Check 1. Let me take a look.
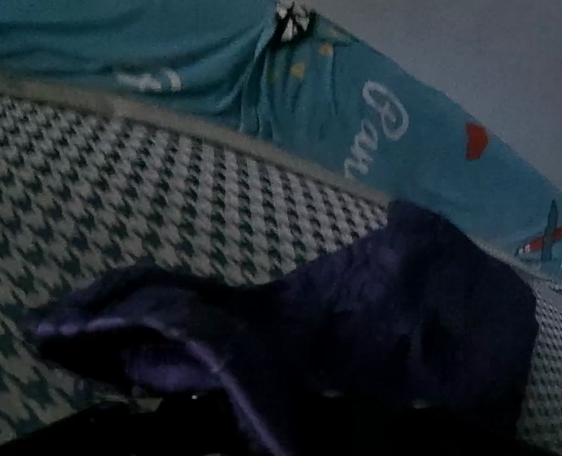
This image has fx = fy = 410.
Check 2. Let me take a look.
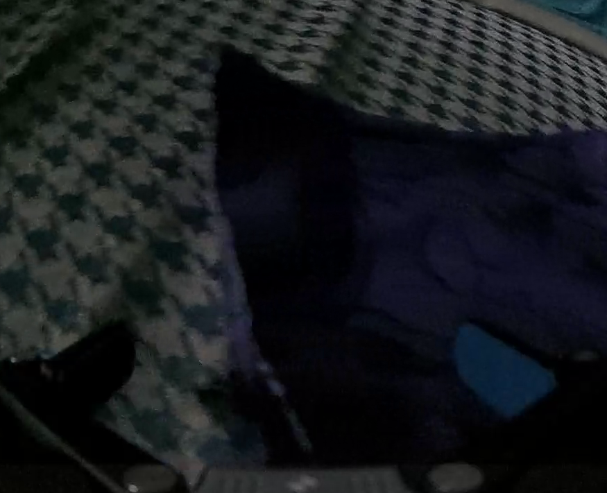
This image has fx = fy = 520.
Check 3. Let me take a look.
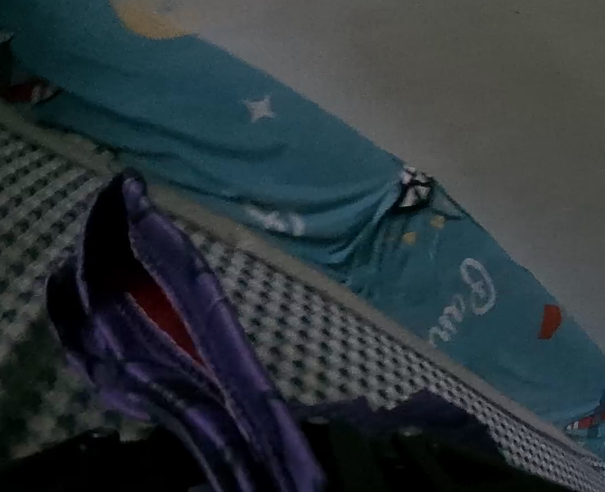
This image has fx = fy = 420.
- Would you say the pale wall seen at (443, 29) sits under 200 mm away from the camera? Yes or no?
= no
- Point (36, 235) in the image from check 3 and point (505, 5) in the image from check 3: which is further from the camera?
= point (505, 5) in the image from check 3
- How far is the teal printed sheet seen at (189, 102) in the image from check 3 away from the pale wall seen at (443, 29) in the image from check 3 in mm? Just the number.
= 337
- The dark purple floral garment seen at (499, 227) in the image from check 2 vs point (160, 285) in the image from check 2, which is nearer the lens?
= point (160, 285) in the image from check 2
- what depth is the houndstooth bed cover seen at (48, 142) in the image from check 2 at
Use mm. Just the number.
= 212
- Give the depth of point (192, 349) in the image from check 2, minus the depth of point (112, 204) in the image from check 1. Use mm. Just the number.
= -180
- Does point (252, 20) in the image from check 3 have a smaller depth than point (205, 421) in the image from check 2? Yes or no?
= no
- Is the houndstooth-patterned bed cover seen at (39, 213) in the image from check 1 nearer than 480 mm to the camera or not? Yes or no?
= yes
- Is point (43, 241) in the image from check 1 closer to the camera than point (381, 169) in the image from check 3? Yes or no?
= yes
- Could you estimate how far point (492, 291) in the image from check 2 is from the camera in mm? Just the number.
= 215
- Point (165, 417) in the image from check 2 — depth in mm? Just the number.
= 157
